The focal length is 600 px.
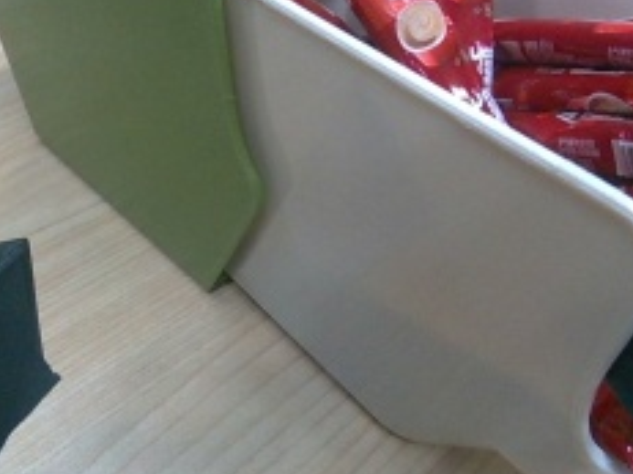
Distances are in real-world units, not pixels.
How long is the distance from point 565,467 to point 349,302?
5.8 cm

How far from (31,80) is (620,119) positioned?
0.20m

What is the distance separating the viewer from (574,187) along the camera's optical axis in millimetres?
75

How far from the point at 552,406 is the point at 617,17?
0.470 ft

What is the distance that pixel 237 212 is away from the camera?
0.509 ft

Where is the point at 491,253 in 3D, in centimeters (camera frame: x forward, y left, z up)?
(9.2, -2.6, -0.2)

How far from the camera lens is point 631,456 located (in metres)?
0.11

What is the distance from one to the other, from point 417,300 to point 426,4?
98mm

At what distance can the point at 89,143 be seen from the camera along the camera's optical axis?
209 millimetres

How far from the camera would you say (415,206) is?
0.10 meters

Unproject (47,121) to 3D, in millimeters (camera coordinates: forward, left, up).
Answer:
(230, 107, 46)

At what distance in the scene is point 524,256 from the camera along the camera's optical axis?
3.40 inches

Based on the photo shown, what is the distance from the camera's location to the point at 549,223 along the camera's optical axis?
8.1 centimetres

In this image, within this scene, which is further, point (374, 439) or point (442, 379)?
point (374, 439)

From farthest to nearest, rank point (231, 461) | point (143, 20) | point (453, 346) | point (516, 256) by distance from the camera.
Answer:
point (231, 461), point (143, 20), point (453, 346), point (516, 256)

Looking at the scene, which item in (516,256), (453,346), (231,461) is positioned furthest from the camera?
(231,461)

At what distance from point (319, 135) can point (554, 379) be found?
61 mm

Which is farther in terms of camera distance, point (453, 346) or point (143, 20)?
point (143, 20)

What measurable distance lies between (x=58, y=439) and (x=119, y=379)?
24 millimetres

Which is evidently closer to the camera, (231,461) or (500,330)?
(500,330)

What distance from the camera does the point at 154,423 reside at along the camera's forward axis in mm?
173

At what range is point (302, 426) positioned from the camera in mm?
175

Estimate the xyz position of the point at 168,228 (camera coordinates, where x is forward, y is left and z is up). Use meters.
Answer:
(0.196, 0.050, 0.003)
